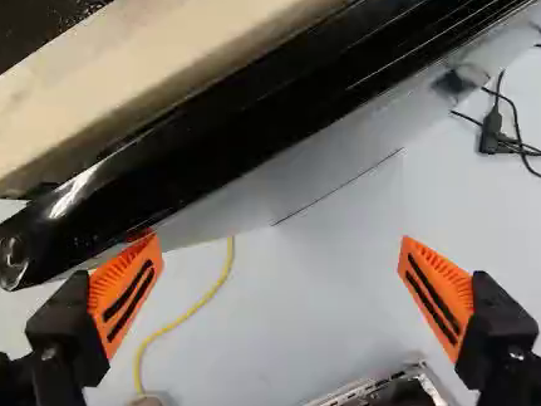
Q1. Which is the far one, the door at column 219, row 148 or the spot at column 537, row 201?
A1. The spot at column 537, row 201

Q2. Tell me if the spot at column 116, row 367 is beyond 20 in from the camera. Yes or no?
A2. Yes

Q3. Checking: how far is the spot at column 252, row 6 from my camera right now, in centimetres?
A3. ~13.0 cm

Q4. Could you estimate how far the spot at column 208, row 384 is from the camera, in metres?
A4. ~0.921 m

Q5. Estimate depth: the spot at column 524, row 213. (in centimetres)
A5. ~83.6 cm

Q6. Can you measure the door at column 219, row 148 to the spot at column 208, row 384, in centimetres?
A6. ~96.3 cm

